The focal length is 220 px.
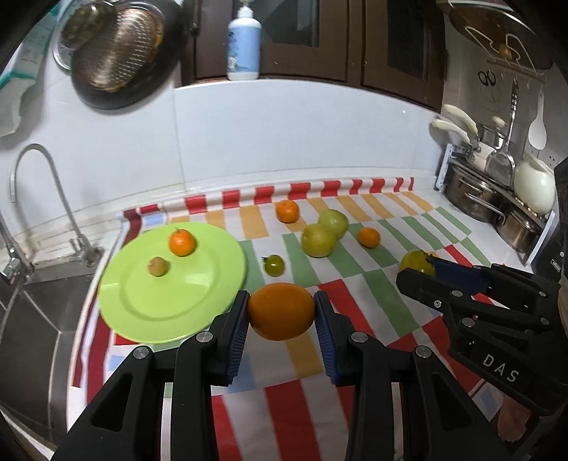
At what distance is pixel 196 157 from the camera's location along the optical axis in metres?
0.363

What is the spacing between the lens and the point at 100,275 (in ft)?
0.879

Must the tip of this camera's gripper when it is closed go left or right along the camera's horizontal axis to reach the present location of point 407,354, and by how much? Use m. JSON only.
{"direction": "right", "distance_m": 0.051}

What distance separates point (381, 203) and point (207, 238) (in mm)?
380

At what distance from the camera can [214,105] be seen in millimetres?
315

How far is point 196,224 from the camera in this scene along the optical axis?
34.6 centimetres

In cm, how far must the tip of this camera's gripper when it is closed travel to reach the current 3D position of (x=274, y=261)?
14.9

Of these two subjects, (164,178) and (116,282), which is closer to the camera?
(116,282)

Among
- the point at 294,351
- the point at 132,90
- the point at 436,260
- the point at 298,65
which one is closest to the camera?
the point at 436,260

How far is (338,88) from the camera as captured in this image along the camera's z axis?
0.347 metres

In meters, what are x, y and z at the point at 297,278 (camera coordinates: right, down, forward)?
(0.021, 0.050, 0.286)

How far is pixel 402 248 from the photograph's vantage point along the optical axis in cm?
33.7

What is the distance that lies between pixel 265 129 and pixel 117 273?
0.354m

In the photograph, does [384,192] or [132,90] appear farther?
[384,192]

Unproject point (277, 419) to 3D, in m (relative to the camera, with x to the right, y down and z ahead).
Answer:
(-0.003, 0.159, 0.146)

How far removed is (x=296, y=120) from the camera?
375mm

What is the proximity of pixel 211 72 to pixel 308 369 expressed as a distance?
507 mm

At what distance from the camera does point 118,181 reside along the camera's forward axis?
33.2 centimetres

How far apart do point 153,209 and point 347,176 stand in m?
0.423

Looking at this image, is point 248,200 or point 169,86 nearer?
point 169,86

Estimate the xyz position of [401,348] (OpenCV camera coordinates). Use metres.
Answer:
(0.136, 0.121, 0.198)

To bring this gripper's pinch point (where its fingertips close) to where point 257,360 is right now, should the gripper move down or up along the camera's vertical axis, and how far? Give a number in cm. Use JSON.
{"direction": "down", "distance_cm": 8.5}

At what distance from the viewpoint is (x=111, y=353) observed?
172 millimetres

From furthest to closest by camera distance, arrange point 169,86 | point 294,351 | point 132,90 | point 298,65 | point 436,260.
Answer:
point 298,65 → point 169,86 → point 132,90 → point 294,351 → point 436,260

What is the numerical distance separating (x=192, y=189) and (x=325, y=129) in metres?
0.295

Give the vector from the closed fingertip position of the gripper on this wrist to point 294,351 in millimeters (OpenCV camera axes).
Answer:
(14, 79, 73)

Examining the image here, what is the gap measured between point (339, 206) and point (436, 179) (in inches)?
16.56
